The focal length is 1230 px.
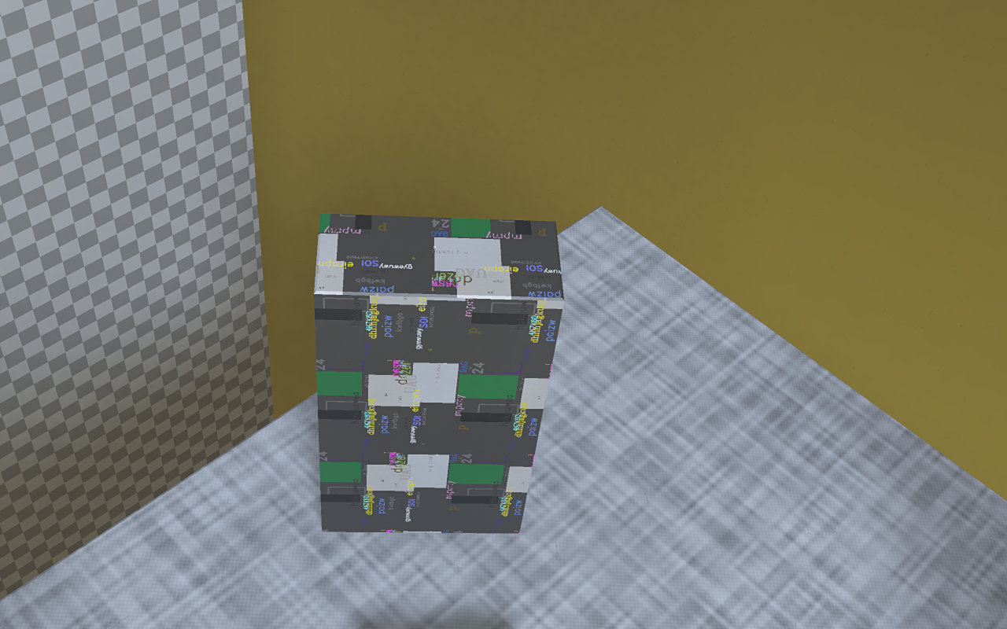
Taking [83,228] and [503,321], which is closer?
[503,321]

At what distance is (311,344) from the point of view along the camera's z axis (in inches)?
65.18

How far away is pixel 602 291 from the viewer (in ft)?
2.176

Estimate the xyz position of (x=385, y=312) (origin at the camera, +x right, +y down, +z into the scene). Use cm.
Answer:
(-4.2, -0.1, 44.1)

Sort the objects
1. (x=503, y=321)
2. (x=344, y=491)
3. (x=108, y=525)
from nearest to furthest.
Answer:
(x=503, y=321) → (x=344, y=491) → (x=108, y=525)

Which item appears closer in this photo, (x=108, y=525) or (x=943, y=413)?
(x=108, y=525)

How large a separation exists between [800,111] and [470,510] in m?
1.693

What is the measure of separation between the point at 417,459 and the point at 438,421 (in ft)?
0.091

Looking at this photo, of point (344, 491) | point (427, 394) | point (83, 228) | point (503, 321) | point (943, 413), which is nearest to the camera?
point (503, 321)

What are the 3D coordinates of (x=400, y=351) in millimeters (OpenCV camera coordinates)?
(-38, 14, 457)

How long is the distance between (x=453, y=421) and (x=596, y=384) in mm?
145

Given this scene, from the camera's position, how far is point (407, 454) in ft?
1.662

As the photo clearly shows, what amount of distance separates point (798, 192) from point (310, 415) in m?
1.494

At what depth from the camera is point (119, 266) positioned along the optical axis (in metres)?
0.988

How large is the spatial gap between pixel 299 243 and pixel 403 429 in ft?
4.324

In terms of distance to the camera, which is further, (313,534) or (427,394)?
(313,534)

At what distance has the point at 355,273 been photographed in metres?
0.439

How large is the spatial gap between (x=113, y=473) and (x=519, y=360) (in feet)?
2.583

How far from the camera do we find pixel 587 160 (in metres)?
1.957

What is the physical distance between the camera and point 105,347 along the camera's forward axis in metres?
1.033

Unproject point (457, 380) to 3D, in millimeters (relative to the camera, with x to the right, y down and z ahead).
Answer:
(-18, 25, 472)

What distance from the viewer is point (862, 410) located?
62.5 cm

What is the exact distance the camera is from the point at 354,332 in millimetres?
448
